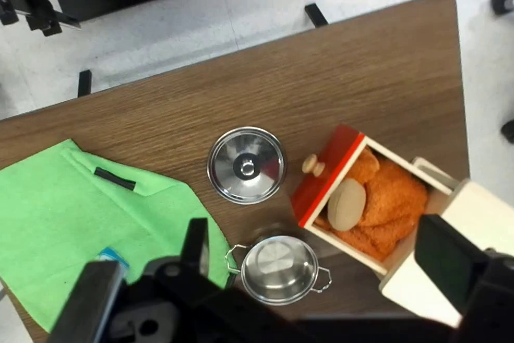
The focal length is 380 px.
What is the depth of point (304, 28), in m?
1.16
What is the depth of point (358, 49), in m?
0.44
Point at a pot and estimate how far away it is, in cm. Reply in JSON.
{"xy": [279, 268], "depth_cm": 51.6}
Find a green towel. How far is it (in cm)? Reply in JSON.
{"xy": [46, 219], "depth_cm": 47.0}
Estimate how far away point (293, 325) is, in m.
0.08
